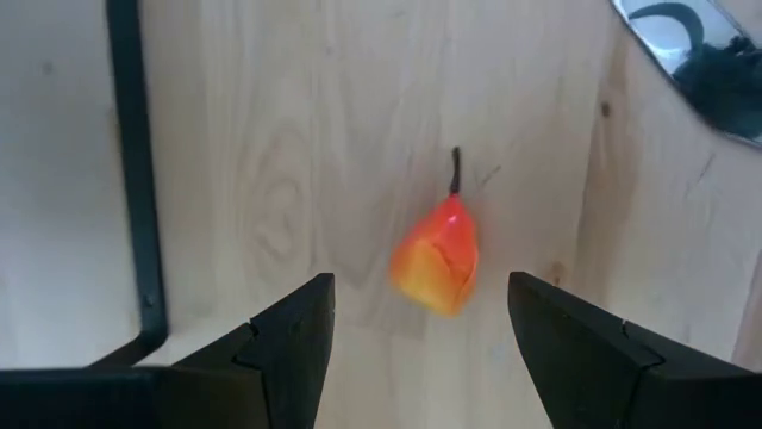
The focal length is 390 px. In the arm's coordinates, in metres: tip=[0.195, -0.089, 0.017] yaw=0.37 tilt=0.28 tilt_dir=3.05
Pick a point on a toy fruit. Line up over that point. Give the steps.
Toy fruit: pixel (437, 253)
Going straight down, the gripper lands at: (419, 285)
Offset right in the image ≈ 0.005 m
Offset up in the image ≈ 0.009 m
Image right, in the arm's axes = (cos(yaw), sin(yaw)) = (cos(0.37), sin(0.37)) = (0.932, 0.362)
Image up, in the arm's axes = (-sin(yaw), cos(yaw)) = (-0.362, 0.932)
Move = offset right × image right + offset up × image up = 0.005 × (0.932, 0.362) + 0.009 × (-0.362, 0.932) = (0.001, 0.010) m
Target = tip + move = (0.195, -0.089) + (0.001, 0.010) = (0.196, -0.079) m
Distance to move = √(0.001² + 0.010²) = 0.010 m
Already lined up (within 0.02 m)? 0.010 < 0.02, so yes
